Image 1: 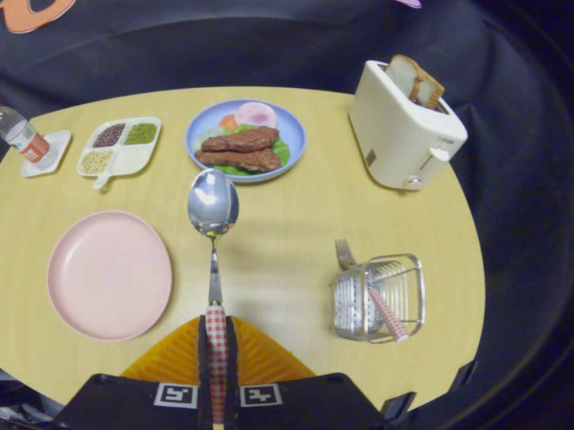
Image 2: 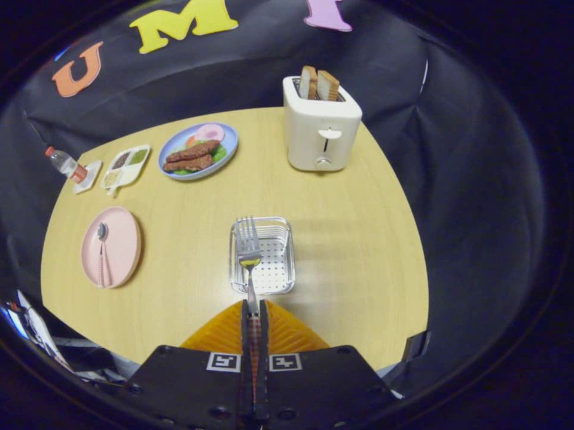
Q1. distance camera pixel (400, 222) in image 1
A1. 38.2 cm.

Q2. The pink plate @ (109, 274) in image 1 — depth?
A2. 26.9 cm.

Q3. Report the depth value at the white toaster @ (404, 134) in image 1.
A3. 29.8 cm.

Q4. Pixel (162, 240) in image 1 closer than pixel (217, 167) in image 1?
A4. Yes.

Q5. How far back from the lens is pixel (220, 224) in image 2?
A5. 34.1 cm.

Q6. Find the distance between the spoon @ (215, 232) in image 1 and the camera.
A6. 16.1 cm.

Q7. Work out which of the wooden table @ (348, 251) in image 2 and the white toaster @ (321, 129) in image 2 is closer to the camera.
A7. The white toaster.

